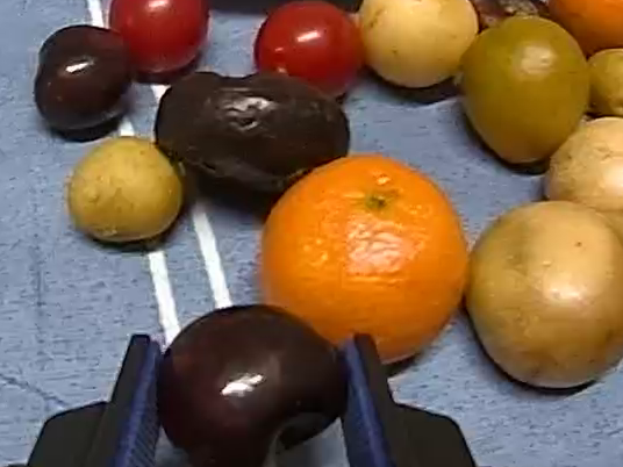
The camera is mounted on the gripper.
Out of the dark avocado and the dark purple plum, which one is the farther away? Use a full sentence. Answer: Seen from the camera, of the dark avocado and the dark purple plum the further one is the dark avocado.
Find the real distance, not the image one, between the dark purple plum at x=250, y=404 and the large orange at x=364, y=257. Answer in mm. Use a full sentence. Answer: The Euclidean distance from the dark purple plum to the large orange measures 42 mm.
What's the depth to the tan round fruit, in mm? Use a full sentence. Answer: The tan round fruit appears at a camera distance of 142 mm.
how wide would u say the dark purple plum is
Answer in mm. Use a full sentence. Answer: The dark purple plum has a width of 30 mm.
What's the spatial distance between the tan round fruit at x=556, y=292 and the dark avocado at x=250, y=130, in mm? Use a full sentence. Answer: The actual distance between the tan round fruit and the dark avocado is close to 76 mm.
